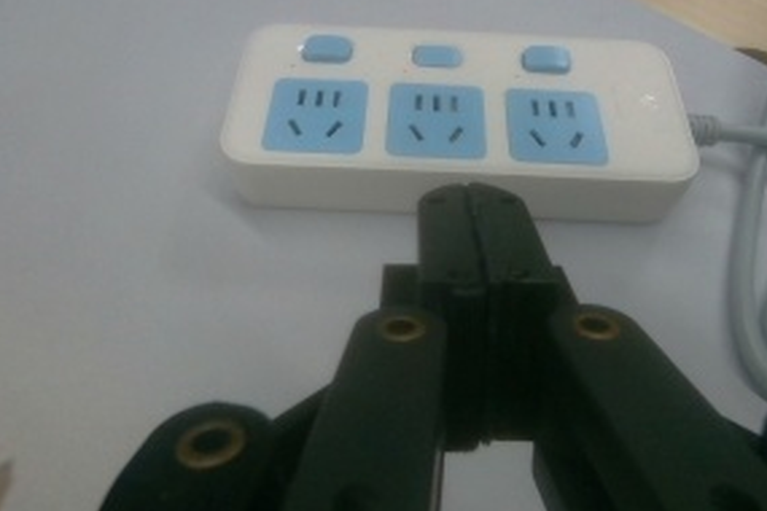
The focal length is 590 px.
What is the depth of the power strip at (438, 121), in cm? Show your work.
Physical size ≈ 16.4 cm
Edge pixels: (228, 113), (687, 132)
Size in the image = √((687 − 228)² + (132 − 113)²) = 459 px
Depth = focal length × physical size ÷ size in the image = 590 × 16.4 ÷ 459 = 21.1 cm
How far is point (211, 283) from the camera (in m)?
0.202
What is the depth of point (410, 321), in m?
0.074
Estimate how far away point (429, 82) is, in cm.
21.8
